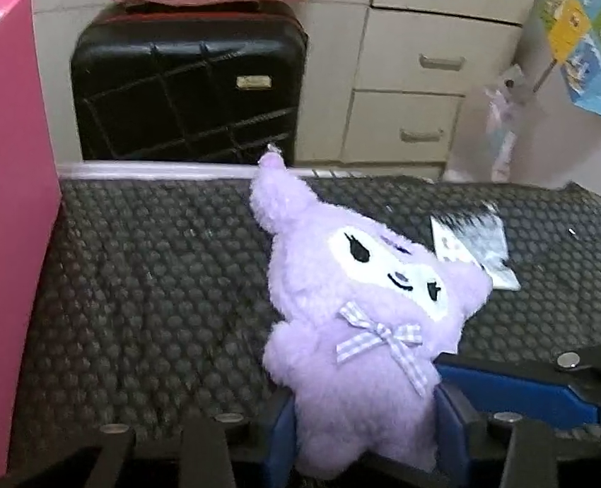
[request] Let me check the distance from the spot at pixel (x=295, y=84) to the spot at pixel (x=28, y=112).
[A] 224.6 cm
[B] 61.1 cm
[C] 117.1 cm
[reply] B
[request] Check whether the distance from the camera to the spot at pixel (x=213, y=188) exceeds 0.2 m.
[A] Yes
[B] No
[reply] A
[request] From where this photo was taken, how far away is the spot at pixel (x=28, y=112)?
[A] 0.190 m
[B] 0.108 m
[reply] A
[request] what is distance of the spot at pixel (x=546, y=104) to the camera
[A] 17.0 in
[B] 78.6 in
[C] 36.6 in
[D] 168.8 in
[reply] C
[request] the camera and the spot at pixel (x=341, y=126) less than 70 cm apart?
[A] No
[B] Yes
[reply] A
